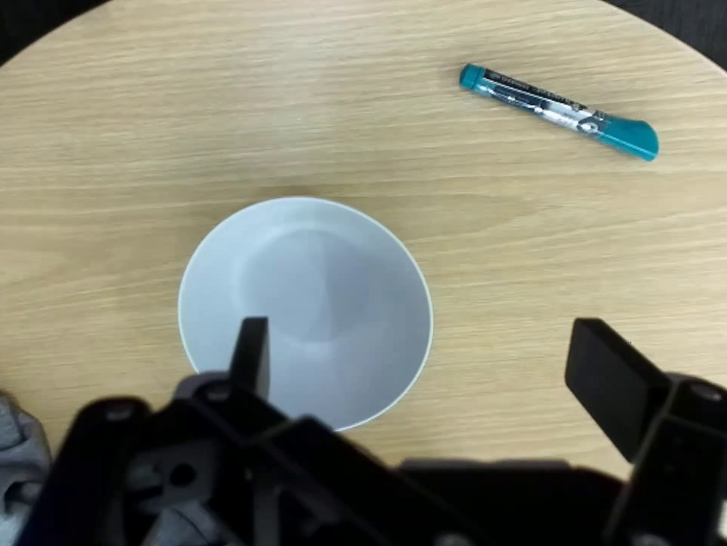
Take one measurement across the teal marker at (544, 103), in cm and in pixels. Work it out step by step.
Actual size ~ 13.9 cm
Edge pixels: (461, 72), (658, 145)
Apparent size = sqrt((658 - 461)**2 + (145 - 72)**2) = 210 px
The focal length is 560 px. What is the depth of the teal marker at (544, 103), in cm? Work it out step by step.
Distance = focal length * actual size / apparent size = 560 * 13.9 / 210 = 37.1 cm
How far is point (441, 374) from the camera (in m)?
0.449
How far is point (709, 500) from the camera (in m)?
0.079
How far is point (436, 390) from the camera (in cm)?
45.4
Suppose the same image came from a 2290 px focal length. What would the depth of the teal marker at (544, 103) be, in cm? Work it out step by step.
Distance = focal length * actual size / apparent size = 2290 * 13.9 / 210 = 151.6 cm
